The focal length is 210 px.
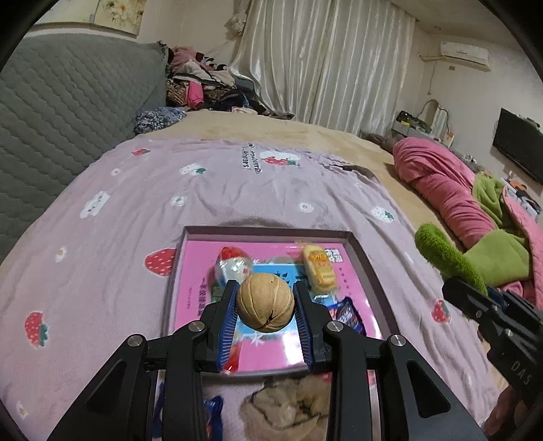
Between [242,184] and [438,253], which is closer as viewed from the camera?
[438,253]

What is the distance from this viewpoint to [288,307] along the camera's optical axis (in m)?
0.099

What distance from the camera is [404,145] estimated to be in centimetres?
74.9

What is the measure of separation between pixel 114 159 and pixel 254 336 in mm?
649

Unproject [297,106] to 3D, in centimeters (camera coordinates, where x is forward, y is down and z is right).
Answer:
(214.9, -150.2, 34.0)

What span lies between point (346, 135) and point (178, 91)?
1279 mm

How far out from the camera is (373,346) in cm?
6.9

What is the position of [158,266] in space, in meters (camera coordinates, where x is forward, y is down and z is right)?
(0.290, 0.052, -0.169)

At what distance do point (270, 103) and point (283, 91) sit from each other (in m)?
0.205

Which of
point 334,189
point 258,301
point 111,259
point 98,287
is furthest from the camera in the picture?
point 334,189

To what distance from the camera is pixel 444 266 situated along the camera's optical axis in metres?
0.109

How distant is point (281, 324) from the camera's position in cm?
9.8

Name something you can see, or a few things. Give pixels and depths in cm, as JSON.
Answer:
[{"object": "tray", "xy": [367, 269], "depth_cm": 32.7}, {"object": "tan ball", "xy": [265, 303], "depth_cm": 9.6}, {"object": "beige scrunchie", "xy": [288, 407], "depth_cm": 15.3}, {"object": "yellow packet", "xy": [319, 268], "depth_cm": 30.1}, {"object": "bed", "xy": [102, 254], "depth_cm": 26.9}, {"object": "blue wrapper", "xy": [350, 314], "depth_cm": 25.2}]

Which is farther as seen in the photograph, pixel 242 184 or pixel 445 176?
pixel 445 176

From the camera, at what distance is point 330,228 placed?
1.356 ft

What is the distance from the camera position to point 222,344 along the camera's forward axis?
0.076 meters

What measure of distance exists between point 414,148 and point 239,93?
1419 millimetres

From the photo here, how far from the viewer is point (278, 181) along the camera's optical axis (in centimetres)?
52.1
